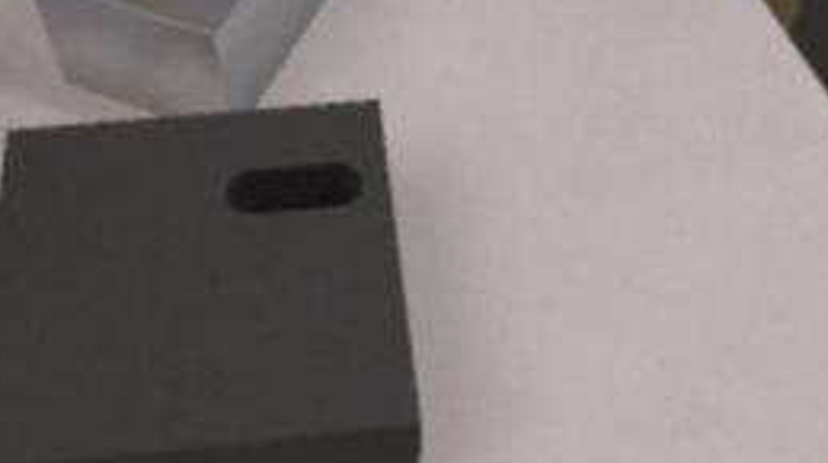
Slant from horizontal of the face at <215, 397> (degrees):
0
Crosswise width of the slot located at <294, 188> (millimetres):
11
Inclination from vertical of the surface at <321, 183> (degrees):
0
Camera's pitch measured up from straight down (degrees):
34
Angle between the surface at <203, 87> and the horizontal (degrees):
90
